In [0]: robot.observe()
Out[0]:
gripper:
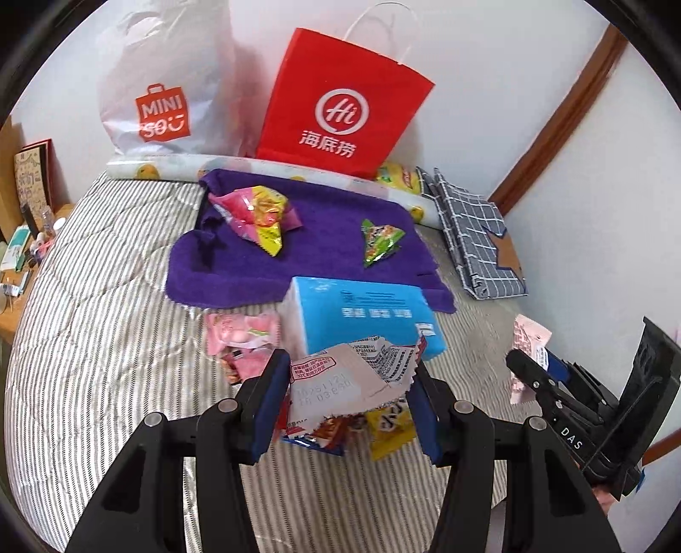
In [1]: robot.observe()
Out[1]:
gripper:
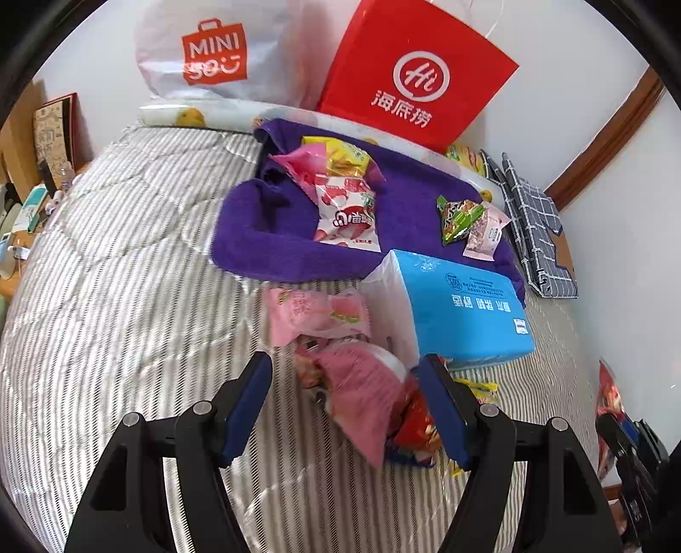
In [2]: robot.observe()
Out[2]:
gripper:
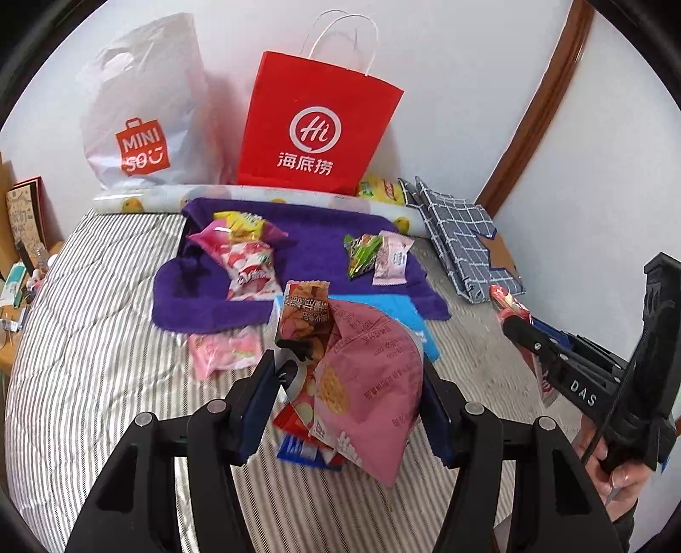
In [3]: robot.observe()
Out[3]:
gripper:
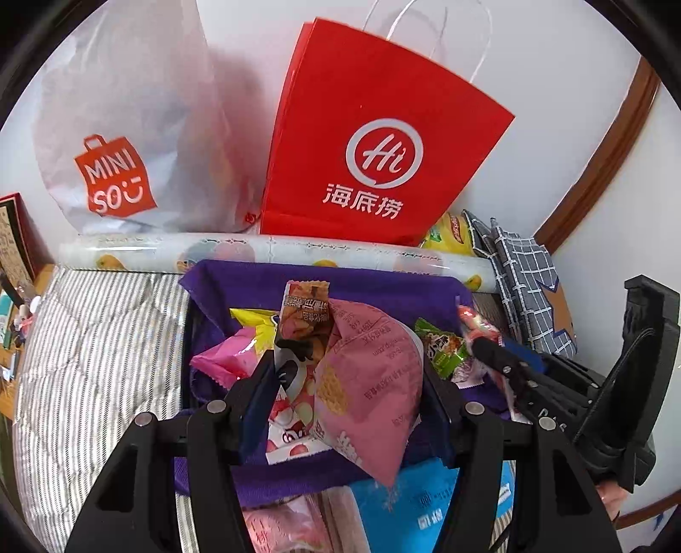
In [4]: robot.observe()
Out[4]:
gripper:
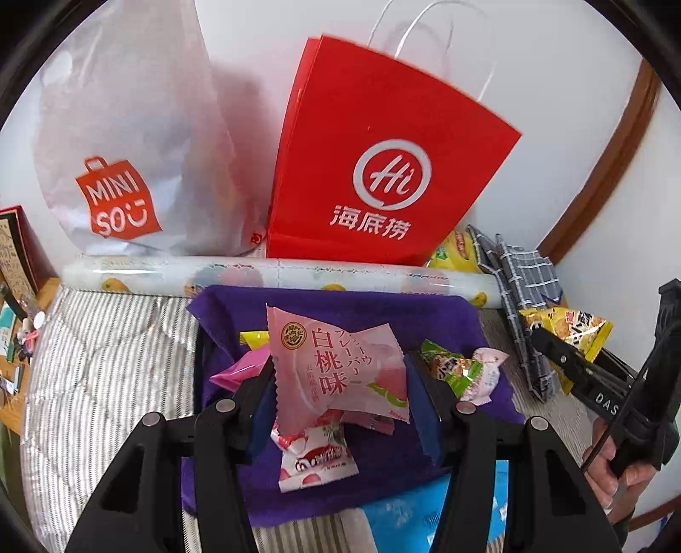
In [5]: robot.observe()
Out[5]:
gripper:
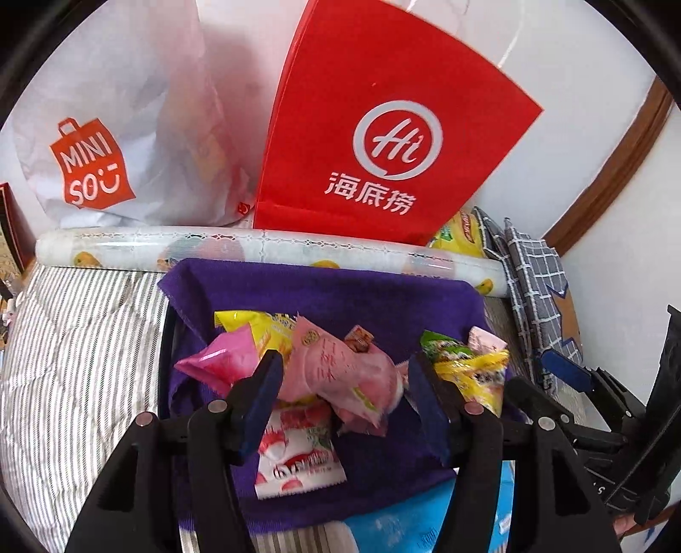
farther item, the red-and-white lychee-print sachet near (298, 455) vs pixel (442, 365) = Pixel (442, 365).
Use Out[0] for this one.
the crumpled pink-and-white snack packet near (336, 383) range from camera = 0.099 m.
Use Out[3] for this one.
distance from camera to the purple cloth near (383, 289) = 0.316 m.
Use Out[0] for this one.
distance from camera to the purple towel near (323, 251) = 0.357 m.
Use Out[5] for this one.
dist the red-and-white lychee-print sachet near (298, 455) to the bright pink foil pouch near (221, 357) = 0.078 m.
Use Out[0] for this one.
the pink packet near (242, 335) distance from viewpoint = 0.220 m.
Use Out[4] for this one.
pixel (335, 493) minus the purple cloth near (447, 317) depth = -0.175 m.
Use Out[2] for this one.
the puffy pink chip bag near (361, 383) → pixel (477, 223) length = 0.642 m.
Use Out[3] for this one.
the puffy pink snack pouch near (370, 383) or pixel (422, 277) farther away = Pixel (422, 277).
